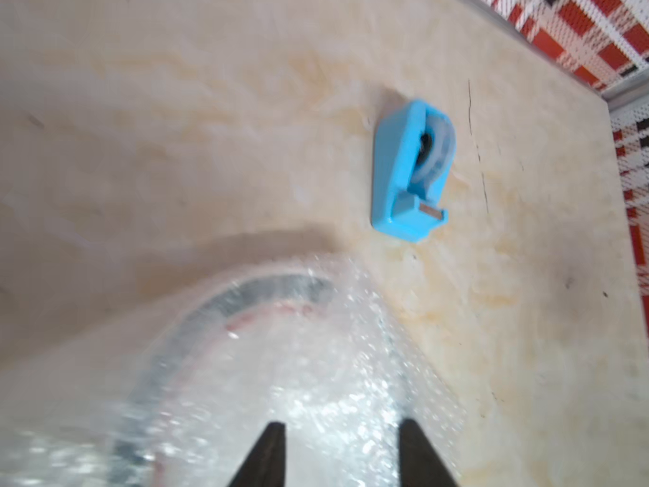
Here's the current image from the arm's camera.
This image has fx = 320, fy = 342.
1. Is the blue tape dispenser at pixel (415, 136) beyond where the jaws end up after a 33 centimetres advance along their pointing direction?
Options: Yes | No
No
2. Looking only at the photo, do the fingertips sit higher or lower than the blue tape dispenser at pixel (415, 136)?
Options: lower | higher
lower
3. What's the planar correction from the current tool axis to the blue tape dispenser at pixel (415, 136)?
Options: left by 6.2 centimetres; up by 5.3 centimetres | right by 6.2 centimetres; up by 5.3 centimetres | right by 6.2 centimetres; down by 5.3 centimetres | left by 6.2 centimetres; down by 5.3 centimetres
right by 6.2 centimetres; up by 5.3 centimetres
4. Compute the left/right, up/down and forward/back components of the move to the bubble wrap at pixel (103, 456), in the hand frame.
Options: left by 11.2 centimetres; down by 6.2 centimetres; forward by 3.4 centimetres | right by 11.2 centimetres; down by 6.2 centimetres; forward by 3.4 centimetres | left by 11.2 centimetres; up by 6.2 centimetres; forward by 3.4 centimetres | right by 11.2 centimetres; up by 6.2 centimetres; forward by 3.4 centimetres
left by 11.2 centimetres; down by 6.2 centimetres; forward by 3.4 centimetres
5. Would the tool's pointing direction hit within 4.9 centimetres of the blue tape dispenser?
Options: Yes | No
No
